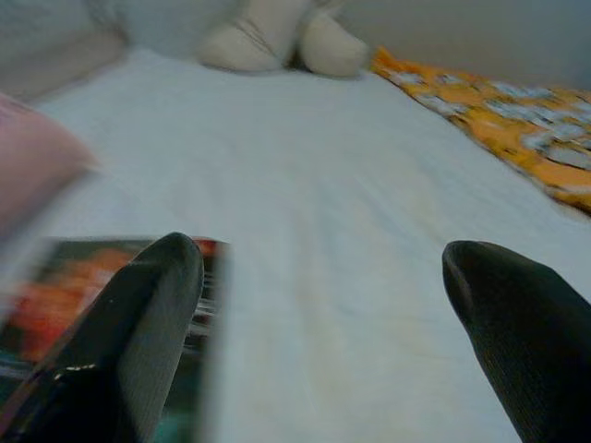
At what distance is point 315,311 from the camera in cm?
28.9

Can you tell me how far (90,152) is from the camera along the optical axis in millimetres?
479

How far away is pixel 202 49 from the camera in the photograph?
99.5cm

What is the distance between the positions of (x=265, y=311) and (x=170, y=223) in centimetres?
14.3

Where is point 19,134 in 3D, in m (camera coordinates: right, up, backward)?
(-0.234, 0.071, -0.317)

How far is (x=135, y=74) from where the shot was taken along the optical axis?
84.8cm

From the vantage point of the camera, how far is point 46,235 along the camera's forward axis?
1.032ft

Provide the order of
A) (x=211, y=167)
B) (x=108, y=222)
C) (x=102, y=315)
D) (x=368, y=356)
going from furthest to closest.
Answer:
(x=211, y=167) > (x=108, y=222) > (x=368, y=356) > (x=102, y=315)

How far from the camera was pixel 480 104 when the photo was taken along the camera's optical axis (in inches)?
34.79

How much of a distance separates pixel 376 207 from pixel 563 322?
0.380m

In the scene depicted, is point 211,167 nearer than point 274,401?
No

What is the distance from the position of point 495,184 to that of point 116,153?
523mm

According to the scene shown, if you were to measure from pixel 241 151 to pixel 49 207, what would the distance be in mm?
256

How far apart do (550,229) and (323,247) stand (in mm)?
288

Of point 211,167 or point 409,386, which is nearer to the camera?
point 409,386

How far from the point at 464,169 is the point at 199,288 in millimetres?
554

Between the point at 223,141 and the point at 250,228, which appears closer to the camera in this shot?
the point at 250,228

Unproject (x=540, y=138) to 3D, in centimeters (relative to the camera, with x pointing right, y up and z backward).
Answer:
(46.6, 14.9, -70.7)

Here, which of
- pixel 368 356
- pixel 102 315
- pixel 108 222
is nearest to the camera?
pixel 102 315

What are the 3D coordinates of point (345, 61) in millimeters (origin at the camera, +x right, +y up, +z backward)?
(135, 417, -997)

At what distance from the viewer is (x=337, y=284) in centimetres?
31.7

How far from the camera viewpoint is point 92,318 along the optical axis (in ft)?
0.205

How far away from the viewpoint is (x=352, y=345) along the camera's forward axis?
0.265 metres
